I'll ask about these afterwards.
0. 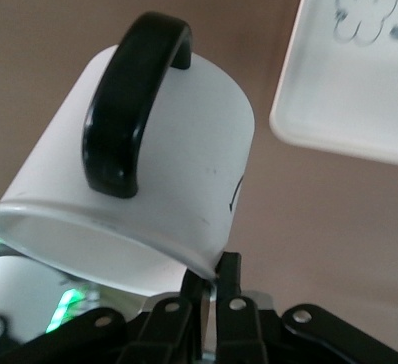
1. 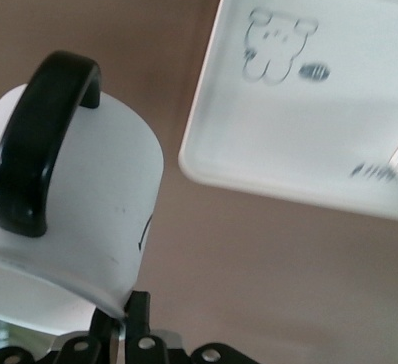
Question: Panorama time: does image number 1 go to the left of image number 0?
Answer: no

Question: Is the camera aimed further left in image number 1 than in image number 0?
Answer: no

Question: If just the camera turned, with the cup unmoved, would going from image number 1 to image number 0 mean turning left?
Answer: yes

